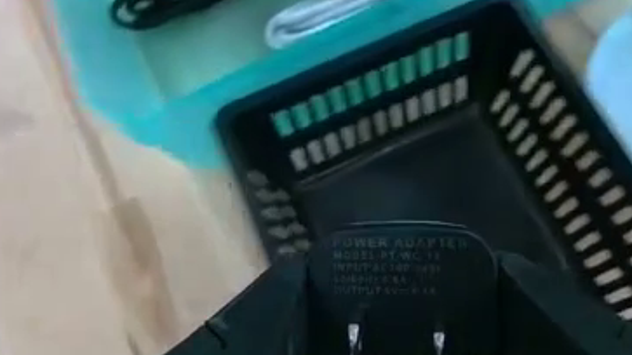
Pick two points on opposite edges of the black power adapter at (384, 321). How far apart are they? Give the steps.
True span ≈ 3.0 cm
Opposite edges: (309, 321), (498, 321)
Span in the image = 498 − 309 = 189 px
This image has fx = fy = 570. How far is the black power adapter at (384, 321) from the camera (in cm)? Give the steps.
Depth = focal length × true span ÷ span in the image = 570 × 3.0 ÷ 189 = 9.0 cm
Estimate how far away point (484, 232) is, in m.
0.22
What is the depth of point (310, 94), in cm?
19.1
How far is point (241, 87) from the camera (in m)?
0.18
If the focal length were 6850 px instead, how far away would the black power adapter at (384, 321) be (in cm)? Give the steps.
Depth = focal length × true span ÷ span in the image = 6850 × 3.0 ÷ 189 = 108.7 cm
